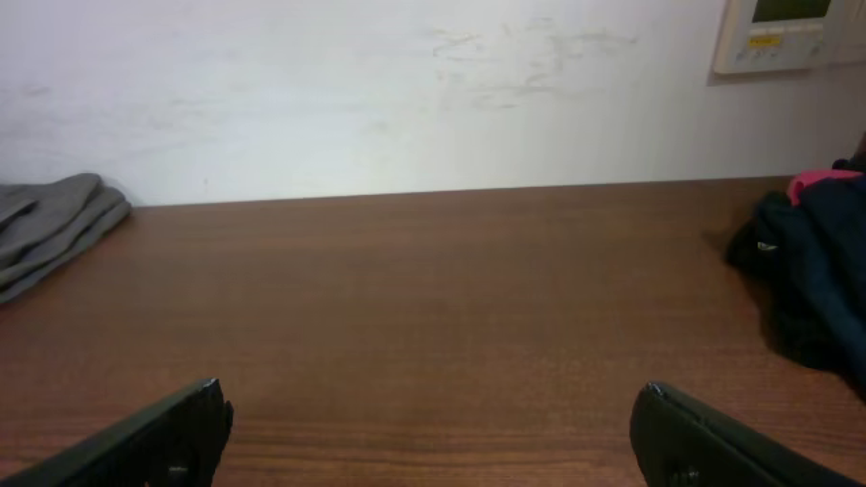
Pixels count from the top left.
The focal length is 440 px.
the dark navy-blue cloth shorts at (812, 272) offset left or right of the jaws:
Right by 305 mm
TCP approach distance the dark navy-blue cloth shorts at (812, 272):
236 mm
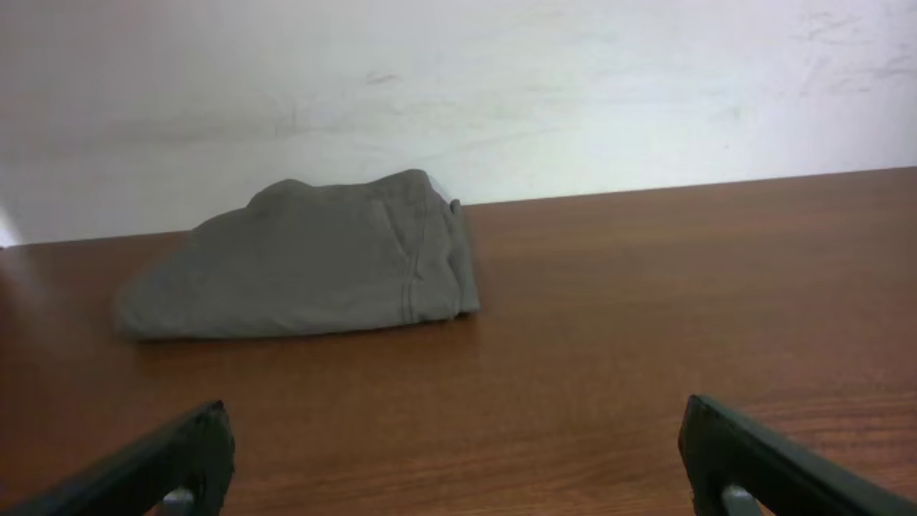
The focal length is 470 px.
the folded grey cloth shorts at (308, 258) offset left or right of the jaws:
Left by 150 mm
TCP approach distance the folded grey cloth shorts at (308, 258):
344 mm
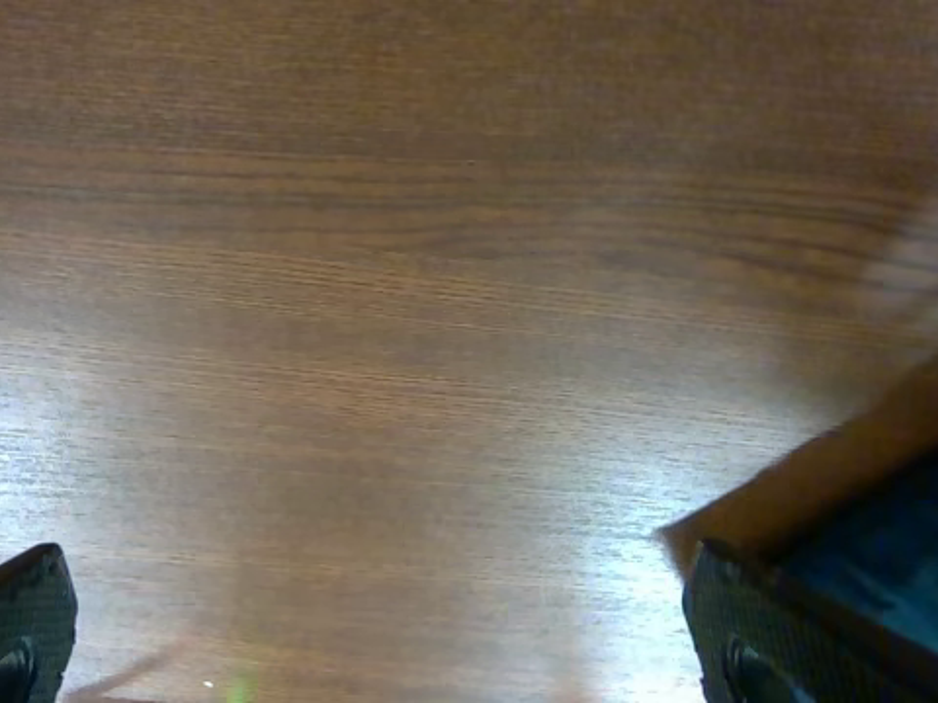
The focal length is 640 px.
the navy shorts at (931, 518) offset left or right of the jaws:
Right by 247 mm
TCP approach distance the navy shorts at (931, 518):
151 mm
